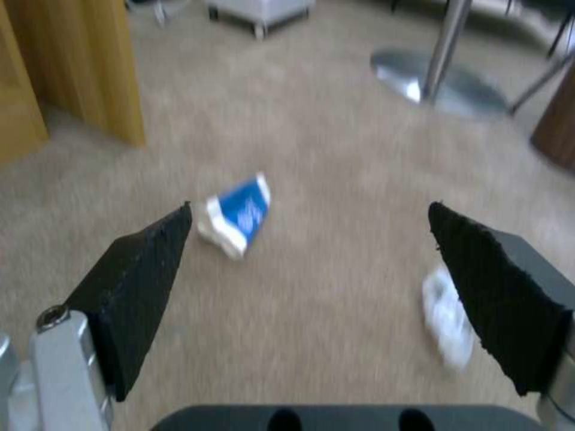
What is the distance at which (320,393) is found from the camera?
1.241 feet

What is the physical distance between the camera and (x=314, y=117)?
0.840 metres

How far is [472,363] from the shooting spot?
43.1 cm

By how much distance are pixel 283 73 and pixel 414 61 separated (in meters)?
0.643

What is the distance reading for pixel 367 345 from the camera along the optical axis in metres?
0.429

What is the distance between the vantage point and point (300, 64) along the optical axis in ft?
3.585

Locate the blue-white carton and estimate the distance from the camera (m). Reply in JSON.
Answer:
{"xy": [236, 214], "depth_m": 0.496}

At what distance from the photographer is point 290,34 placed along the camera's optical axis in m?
1.311

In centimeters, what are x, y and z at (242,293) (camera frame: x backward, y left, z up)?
(-45.4, 7.5, -9.2)

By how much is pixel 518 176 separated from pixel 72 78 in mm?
1126

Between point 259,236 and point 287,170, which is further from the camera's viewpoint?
point 287,170

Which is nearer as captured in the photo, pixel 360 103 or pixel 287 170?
pixel 287 170

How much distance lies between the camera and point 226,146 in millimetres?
686

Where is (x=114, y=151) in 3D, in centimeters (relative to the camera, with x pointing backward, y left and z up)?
(-61.6, 37.9, 10.4)

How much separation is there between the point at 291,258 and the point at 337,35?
1.188m

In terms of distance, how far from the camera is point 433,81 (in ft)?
3.523

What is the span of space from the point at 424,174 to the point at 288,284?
0.461 m

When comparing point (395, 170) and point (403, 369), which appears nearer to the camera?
point (403, 369)
